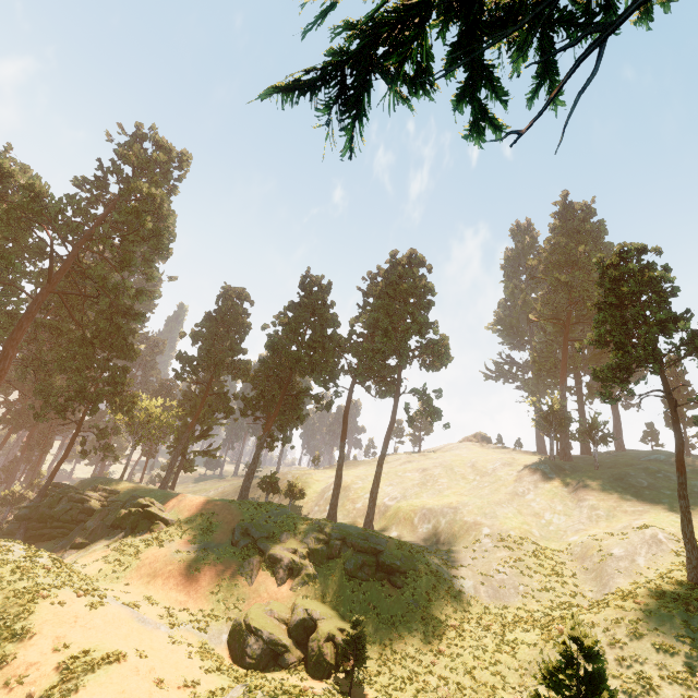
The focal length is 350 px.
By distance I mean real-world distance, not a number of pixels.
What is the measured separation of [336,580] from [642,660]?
18103 millimetres

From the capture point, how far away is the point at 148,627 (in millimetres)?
20094

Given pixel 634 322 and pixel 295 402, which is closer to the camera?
pixel 634 322

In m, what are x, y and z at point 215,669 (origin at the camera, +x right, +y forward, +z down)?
(-7.21, 18.84, 17.28)

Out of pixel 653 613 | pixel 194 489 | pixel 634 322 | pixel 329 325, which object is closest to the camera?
pixel 653 613

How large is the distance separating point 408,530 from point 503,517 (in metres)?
10.1

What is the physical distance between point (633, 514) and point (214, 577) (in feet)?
123

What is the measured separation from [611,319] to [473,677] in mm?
25012

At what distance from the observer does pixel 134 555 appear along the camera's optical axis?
2714 centimetres

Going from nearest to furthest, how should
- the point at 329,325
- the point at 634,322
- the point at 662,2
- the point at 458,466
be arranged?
the point at 662,2, the point at 634,322, the point at 329,325, the point at 458,466

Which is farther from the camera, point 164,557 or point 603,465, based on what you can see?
point 603,465

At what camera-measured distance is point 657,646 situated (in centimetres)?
1698

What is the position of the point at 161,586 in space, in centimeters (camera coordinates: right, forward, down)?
(-1351, 2520, 1713)

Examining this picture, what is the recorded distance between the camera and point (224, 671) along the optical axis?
1873 centimetres

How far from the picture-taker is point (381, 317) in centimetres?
4672

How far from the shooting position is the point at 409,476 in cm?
5394

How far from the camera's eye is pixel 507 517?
36.1 metres

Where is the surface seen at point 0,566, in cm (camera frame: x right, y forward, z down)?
(-2067, 2070, 1291)

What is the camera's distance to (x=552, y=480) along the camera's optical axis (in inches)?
1700

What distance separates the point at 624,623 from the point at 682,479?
10149 mm

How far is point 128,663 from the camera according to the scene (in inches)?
650

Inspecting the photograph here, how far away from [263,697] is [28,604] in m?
15.5

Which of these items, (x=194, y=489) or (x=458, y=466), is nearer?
(x=458, y=466)
